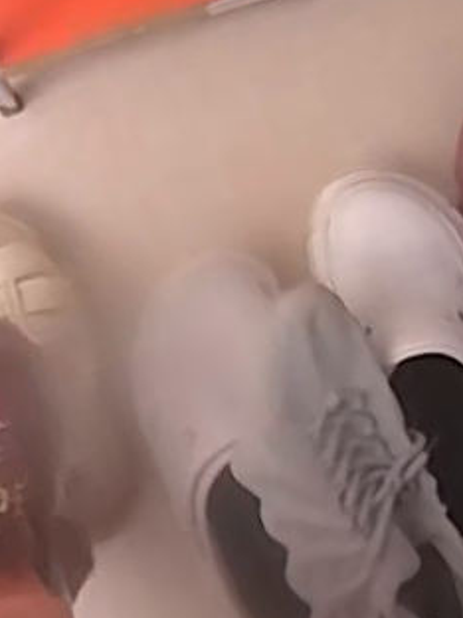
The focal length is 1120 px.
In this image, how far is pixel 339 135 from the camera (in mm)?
841

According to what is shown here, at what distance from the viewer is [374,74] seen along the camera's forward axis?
2.726 feet

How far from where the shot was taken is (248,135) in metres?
0.833

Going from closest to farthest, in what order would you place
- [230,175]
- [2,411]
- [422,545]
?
[2,411]
[422,545]
[230,175]

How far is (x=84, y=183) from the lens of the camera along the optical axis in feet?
2.720

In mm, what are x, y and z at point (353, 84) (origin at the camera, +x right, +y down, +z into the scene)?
(92, -170, 833)

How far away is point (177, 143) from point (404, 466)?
0.305 meters

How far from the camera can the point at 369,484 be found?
2.119ft

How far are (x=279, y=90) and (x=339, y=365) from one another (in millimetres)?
269

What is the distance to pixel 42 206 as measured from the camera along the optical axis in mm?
834

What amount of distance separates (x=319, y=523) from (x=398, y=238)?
0.647 ft

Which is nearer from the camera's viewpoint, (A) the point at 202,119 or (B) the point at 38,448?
(B) the point at 38,448

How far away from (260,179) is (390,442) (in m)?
0.257

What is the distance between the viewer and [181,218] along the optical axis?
0.831 metres

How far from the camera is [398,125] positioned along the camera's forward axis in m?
0.840

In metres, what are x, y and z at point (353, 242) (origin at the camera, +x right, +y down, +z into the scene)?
(0.080, -0.044, 0.733)

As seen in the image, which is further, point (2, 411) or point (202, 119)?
point (202, 119)

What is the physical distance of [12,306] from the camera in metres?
0.756

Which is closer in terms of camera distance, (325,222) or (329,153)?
(325,222)

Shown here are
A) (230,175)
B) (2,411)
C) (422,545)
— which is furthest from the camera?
(230,175)

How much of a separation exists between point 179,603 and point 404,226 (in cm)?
28.6

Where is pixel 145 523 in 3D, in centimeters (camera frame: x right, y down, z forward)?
(-5.6, 13.9, 76.2)

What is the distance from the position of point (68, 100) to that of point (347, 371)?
1.048 feet
